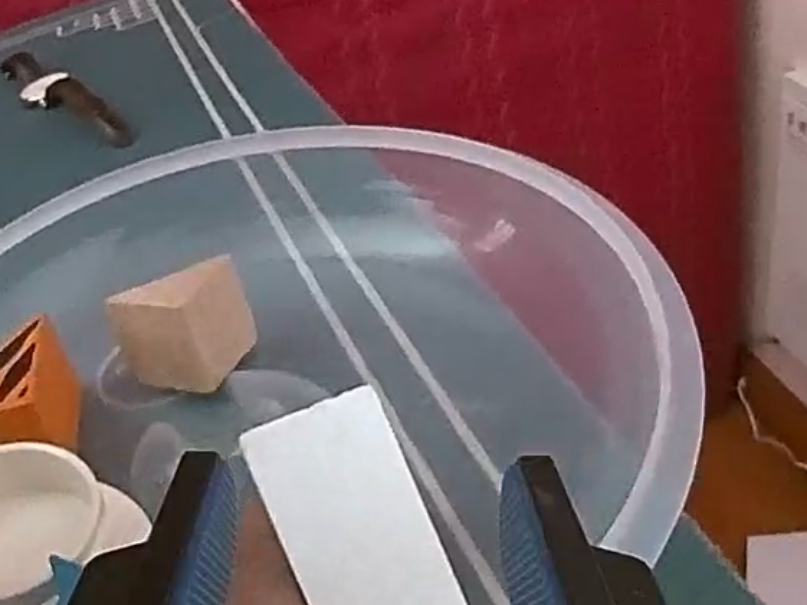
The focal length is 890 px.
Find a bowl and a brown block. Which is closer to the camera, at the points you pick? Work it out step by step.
Bowl: at (442, 273), depth ≈ 27.5 cm
Brown block: at (186, 325), depth ≈ 22.9 cm
Comparison: 22.9 < 27.5
Closer: brown block
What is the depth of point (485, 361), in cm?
24.0
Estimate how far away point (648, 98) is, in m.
0.814
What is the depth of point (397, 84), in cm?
72.5
